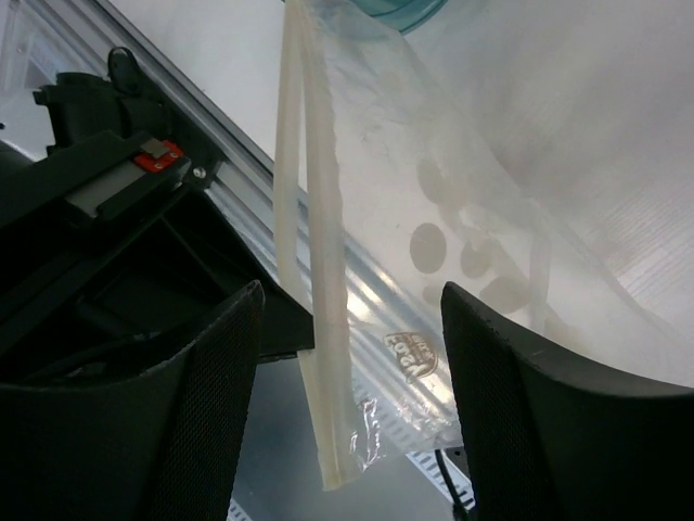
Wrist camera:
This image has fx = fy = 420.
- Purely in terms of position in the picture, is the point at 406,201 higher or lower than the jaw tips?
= higher
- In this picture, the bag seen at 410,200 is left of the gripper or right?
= right
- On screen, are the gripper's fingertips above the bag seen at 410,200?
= no
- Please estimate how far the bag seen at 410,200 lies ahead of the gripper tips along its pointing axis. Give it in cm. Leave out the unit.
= 21.1
